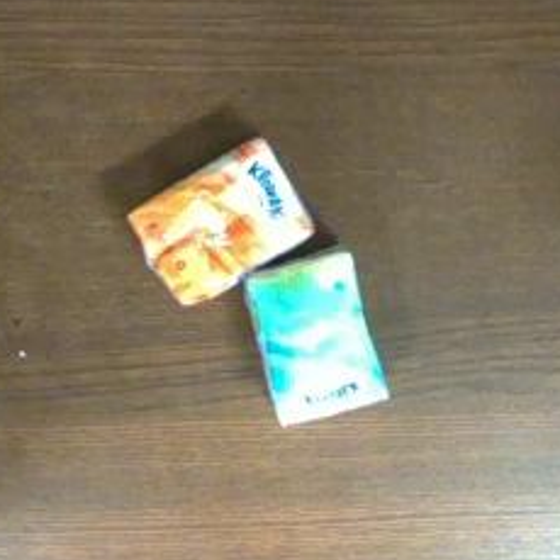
To grasp the orange pack, the gripper must open about 0.053m.
The maximum extent of the orange pack is roughly 0.075m.
From the viewpoint of this photo, the orange pack is 0.372m away.
